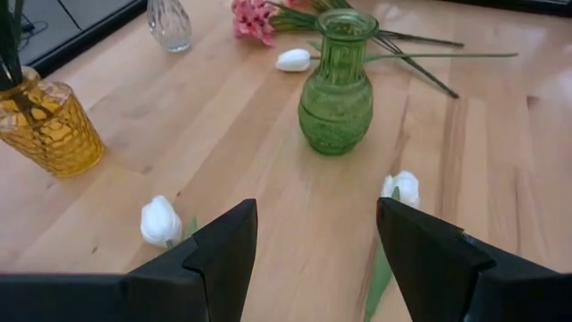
- Suppose a straight sweep across the picture passes the yellow vase at (46, 128) and then the green vase at (336, 99). Does it end on the left or right side?
- right
- If the gripper were directly over the yellow vase at (46, 128) but should be over the green vase at (336, 99), which way should it shift to correct the error, right or left?
- right
